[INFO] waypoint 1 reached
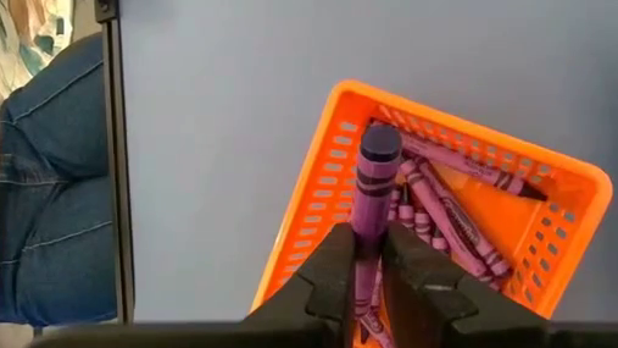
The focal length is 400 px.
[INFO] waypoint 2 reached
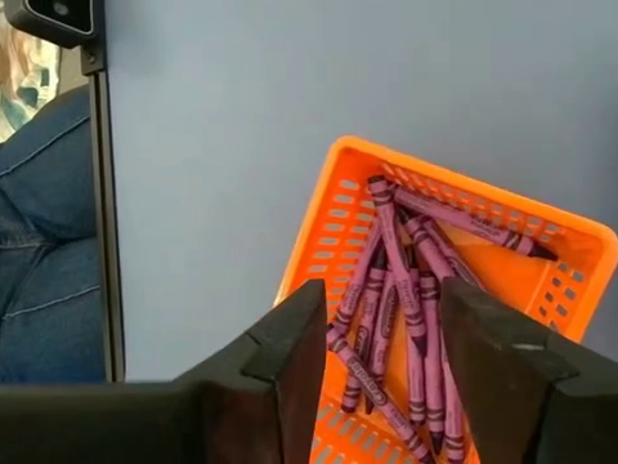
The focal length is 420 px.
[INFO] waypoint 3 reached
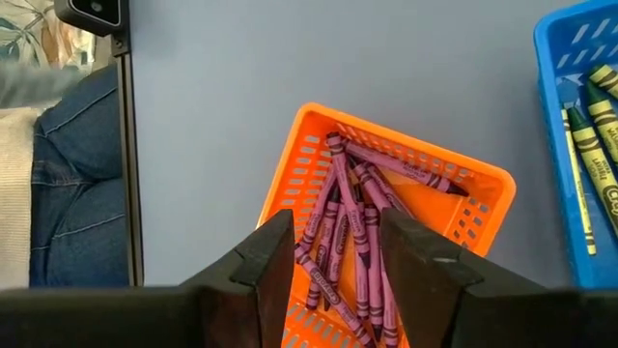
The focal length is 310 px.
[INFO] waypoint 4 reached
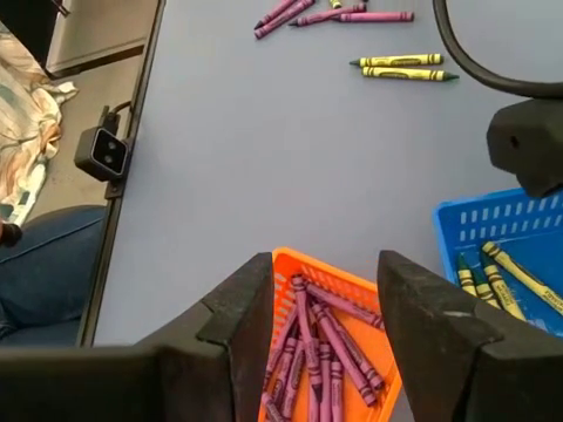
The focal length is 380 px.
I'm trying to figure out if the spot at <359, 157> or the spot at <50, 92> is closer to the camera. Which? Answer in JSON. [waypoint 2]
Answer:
{"estimate": "spot at <359, 157>"}
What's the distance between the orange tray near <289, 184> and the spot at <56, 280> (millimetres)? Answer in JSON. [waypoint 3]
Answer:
{"estimate_mm": 536}
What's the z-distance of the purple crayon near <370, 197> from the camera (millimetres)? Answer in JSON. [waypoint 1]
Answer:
{"estimate_mm": 90}
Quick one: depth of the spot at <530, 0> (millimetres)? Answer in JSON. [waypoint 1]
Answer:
{"estimate_mm": 188}
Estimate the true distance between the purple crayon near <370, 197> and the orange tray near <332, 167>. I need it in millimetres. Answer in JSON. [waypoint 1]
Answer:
{"estimate_mm": 104}
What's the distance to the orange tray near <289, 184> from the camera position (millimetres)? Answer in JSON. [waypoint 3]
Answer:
{"estimate_mm": 192}
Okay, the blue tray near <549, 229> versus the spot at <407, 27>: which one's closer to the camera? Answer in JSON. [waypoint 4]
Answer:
{"estimate": "blue tray near <549, 229>"}
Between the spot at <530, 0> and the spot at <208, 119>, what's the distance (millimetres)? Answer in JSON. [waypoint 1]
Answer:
{"estimate_mm": 208}
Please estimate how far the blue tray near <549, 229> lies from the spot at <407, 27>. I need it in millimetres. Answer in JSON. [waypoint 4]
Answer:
{"estimate_mm": 248}
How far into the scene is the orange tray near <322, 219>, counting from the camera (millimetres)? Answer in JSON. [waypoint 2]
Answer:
{"estimate_mm": 187}
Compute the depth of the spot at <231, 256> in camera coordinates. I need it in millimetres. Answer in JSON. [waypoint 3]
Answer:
{"estimate_mm": 71}
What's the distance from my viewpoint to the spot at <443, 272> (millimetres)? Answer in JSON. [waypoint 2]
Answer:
{"estimate_mm": 194}
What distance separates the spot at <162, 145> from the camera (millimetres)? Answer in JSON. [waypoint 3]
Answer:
{"estimate_mm": 300}
